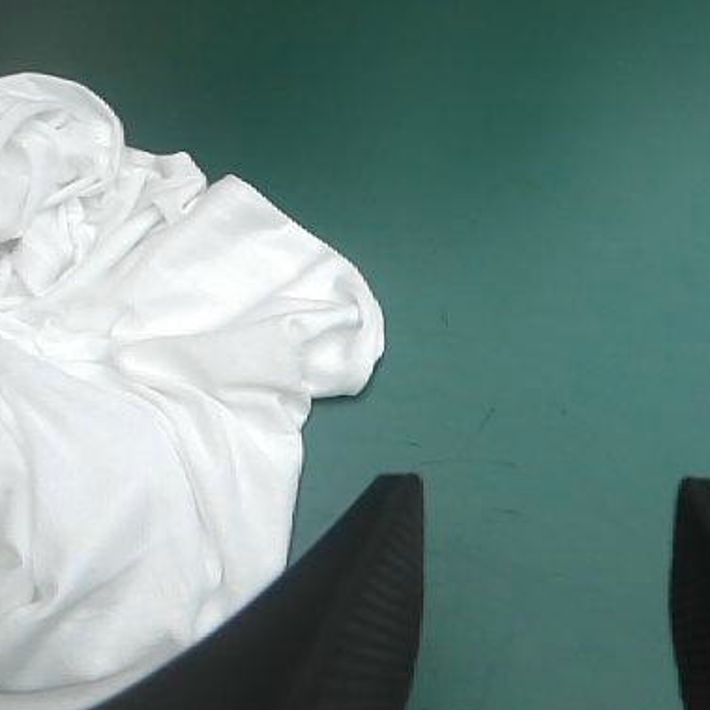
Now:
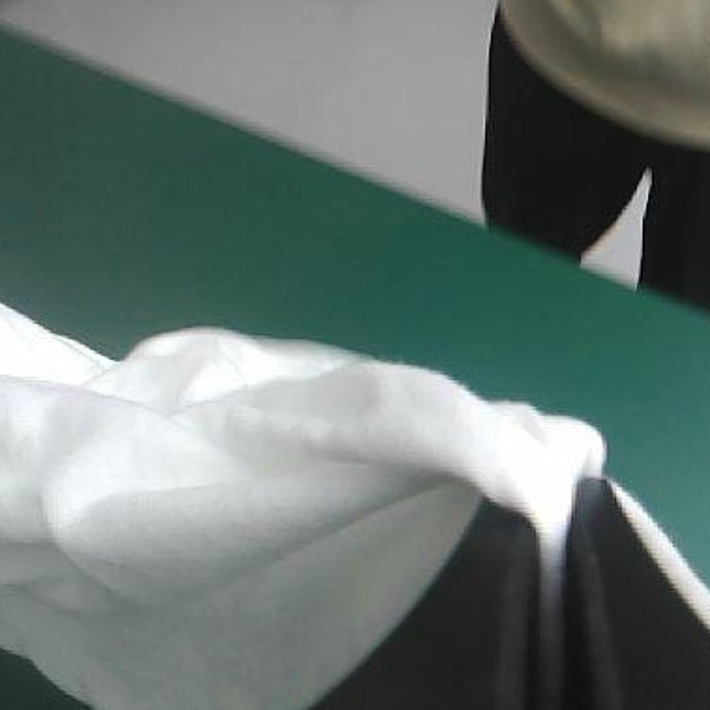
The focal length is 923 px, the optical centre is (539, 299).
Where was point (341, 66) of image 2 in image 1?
out of view
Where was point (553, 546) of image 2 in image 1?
moved
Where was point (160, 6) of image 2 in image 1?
out of view
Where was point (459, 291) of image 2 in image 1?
out of view
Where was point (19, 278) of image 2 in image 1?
out of view
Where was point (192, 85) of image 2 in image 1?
out of view
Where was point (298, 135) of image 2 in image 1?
out of view
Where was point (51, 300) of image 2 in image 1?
out of view
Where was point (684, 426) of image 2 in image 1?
out of view
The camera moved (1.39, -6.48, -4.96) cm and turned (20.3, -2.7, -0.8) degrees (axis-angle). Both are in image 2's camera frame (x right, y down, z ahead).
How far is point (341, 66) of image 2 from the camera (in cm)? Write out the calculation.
Same point in image 1: out of view, so can't triangulate
Estimated depth ≈ 210.9 cm
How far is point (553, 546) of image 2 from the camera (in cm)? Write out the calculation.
Same point in image 1: it moved, so can't triangulate
Estimated depth ≈ 10.3 cm
